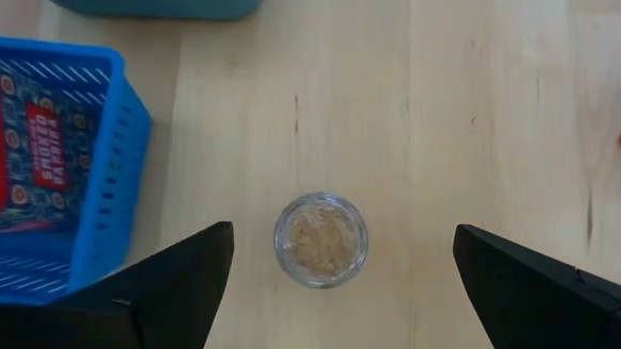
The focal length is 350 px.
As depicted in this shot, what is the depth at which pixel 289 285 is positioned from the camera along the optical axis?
18.7 centimetres

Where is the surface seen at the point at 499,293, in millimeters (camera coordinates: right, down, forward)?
(47, 29, 84)

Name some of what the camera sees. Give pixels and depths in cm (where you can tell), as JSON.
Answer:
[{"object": "blue tray", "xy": [106, 196], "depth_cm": 15.7}, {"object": "small glass jar", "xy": [320, 238]}]

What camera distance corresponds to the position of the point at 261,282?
18.8cm

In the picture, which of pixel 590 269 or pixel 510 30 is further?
pixel 510 30

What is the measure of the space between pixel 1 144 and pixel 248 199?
10.8 centimetres

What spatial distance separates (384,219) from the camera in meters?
0.191

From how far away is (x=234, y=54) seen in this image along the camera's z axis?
21.0cm

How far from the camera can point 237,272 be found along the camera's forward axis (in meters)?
0.189

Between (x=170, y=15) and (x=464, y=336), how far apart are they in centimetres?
24.5

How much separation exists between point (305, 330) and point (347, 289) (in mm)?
31

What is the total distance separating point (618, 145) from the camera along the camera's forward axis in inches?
7.56

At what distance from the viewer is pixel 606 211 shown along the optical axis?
0.187 metres

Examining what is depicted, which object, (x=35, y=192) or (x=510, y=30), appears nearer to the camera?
(x=35, y=192)

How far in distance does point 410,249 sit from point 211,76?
0.506 ft

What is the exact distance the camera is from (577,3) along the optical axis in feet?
0.676

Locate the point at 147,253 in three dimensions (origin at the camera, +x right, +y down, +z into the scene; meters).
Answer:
(-0.092, 0.045, 0.192)

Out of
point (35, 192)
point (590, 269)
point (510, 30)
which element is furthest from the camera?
point (510, 30)
